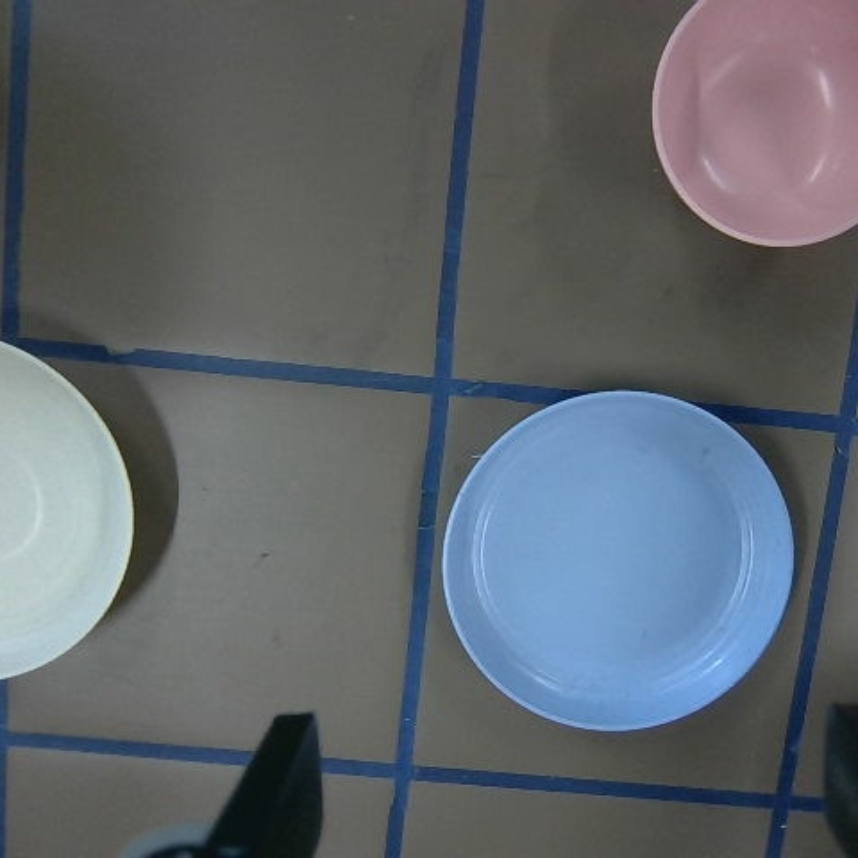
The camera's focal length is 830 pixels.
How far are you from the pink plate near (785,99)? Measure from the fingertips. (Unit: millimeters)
Estimated at 404 mm.
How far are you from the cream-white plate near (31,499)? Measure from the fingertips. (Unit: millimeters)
Estimated at 426 mm.
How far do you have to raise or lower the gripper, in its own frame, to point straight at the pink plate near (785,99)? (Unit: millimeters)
Go 204 mm up.
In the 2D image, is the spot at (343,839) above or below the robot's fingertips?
The spot at (343,839) appears below the robot's fingertips in the 2D image.
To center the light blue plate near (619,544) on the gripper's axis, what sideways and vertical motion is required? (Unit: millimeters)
Shift 54 mm right and 48 mm down.
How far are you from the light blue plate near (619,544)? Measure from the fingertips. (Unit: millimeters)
Estimated at 339 mm.
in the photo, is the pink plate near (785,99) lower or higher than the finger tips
In the photo, the pink plate near (785,99) appears higher than the finger tips.
